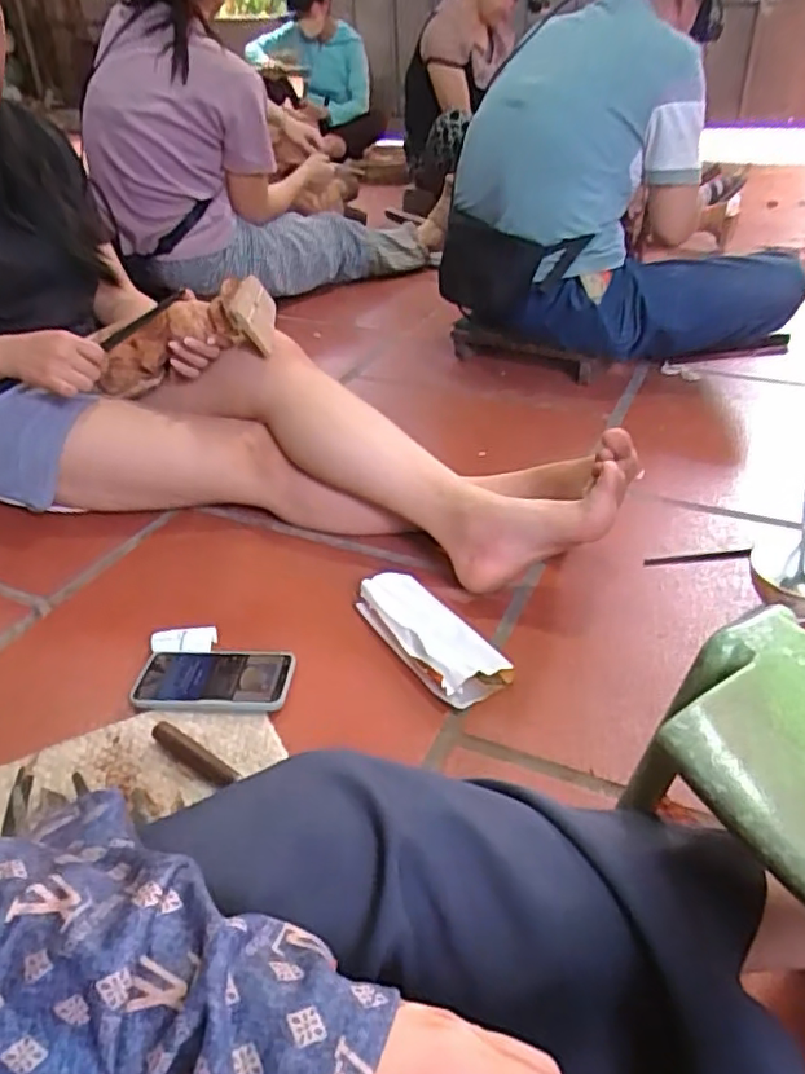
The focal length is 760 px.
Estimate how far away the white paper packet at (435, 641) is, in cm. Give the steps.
Edge pixels: (363, 579), (492, 694)
True size: about 19.0 cm
Apparent size = sqrt((492 - 363)^2 + (694 - 579)^2) = 173 px
Depth = focal length * true size / apparent size = 760 * 19.0 / 173 = 83.5 cm
